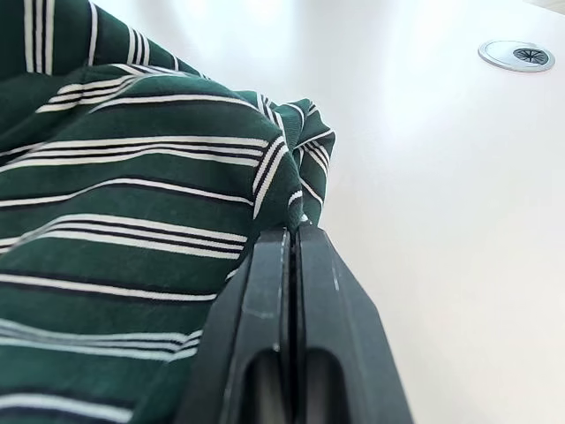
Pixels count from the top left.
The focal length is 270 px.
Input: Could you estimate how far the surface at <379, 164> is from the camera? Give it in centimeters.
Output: 16.9 centimeters
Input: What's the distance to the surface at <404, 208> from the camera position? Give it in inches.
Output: 5.8 inches
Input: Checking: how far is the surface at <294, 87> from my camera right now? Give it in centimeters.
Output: 22.9 centimeters
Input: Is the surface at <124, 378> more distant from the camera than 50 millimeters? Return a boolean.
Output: true
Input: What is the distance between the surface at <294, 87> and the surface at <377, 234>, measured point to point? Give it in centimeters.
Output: 15.7 centimeters
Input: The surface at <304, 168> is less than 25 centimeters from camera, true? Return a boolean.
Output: true
